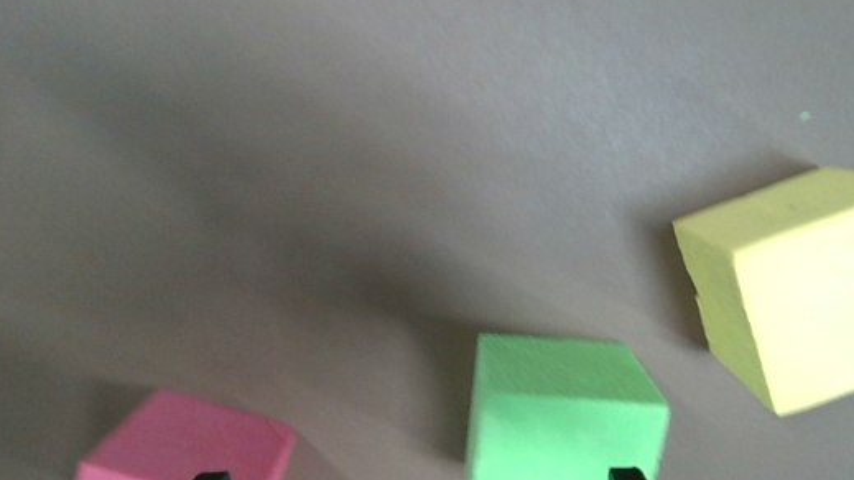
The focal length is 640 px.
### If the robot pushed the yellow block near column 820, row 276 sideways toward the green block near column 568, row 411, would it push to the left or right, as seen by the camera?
Left.

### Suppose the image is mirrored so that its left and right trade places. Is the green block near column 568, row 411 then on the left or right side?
Left.

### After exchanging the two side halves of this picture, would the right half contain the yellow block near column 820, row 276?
No.

